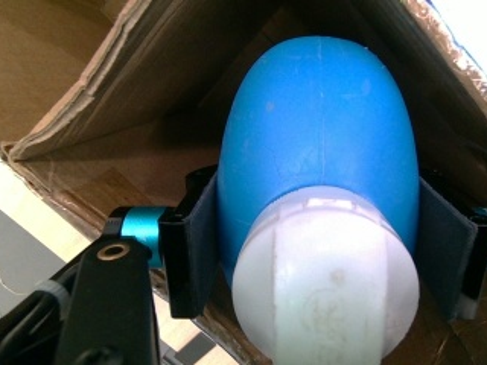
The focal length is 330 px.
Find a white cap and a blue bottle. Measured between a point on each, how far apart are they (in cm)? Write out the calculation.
White cap: pixel (326, 289), depth ≈ 5.9 cm
Blue bottle: pixel (317, 165), depth ≈ 8.1 cm
Gap across the image ≈ 2.3 cm
Depth gap = 8.1 − 5.9 = 2.2 cm
Distance = √(gap across the image² + depth gap²) = √(2.3² + 2.2²) = 3.2 cm
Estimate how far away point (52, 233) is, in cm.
29.9
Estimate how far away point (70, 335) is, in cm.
5.1
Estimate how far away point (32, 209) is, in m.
0.294
